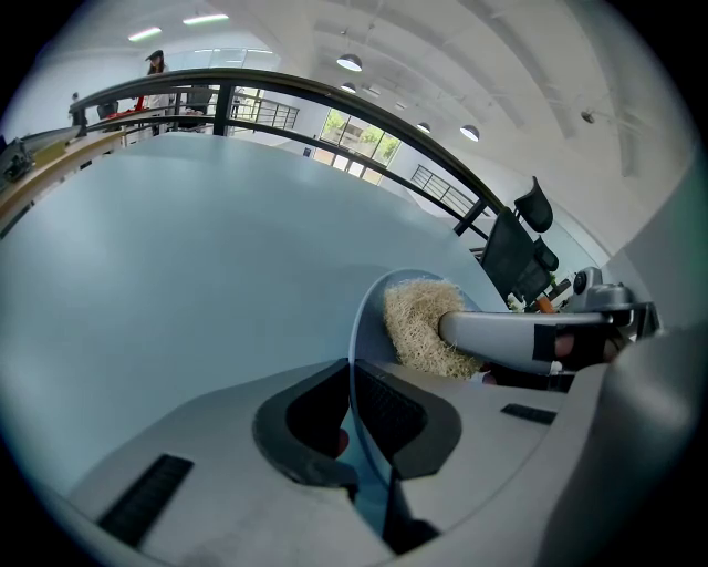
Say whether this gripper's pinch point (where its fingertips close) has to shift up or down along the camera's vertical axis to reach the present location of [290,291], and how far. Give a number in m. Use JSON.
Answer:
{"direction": "up", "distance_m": 0.040}

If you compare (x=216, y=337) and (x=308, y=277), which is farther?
(x=308, y=277)

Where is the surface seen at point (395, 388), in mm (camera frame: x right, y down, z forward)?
(19, 50, 64)

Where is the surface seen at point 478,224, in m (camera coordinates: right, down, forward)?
(2.979, -1.236, 3.269)

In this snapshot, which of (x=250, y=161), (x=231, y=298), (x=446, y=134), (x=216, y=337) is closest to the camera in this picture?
(x=216, y=337)

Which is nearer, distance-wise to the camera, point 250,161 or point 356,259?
point 356,259

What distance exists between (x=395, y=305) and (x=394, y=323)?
0.61 inches

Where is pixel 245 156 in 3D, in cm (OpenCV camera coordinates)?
(-25.7, -28.9, 30.6)

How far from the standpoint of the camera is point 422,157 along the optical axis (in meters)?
5.487

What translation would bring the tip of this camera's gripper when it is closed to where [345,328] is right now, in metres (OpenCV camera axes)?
(-0.014, -0.007, 0.034)

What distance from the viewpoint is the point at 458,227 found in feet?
2.973

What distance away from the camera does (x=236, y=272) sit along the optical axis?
131 mm

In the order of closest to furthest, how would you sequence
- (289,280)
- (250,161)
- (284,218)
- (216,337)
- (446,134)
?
(216,337)
(289,280)
(284,218)
(250,161)
(446,134)

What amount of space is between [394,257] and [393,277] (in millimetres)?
113

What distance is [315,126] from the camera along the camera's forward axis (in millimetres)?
4571

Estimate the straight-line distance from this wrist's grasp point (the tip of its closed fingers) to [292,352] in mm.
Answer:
52

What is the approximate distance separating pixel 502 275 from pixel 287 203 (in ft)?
3.040

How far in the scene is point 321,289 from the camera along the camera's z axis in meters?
0.161

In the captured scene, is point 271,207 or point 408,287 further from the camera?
point 271,207

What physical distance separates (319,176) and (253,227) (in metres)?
0.283

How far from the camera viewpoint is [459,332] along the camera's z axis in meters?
0.099

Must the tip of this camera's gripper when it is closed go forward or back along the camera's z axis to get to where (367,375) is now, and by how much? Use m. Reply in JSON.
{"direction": "back", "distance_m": 0.025}

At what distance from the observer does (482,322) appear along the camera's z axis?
0.084 meters

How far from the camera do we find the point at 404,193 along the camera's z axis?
18.609ft

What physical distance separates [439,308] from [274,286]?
0.141 m

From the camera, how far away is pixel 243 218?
0.178 m

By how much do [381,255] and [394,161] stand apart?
23.272 feet
